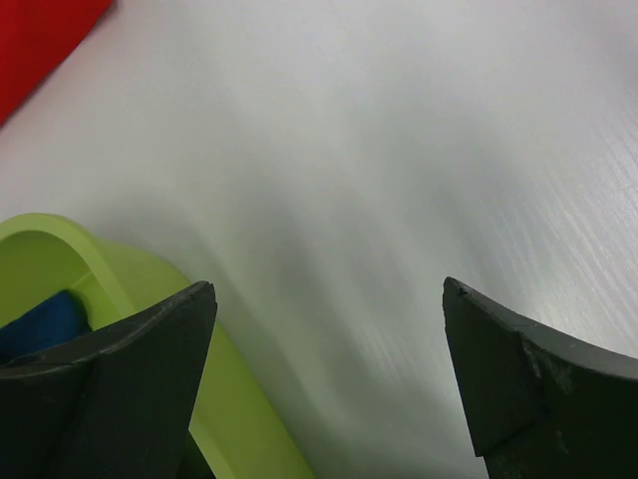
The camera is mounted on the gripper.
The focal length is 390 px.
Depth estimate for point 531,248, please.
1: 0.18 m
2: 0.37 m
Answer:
1
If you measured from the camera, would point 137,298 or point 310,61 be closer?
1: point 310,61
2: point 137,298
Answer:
2
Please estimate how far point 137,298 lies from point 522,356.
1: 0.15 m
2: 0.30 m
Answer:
1
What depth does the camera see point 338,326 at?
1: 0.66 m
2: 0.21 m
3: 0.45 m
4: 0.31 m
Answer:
2
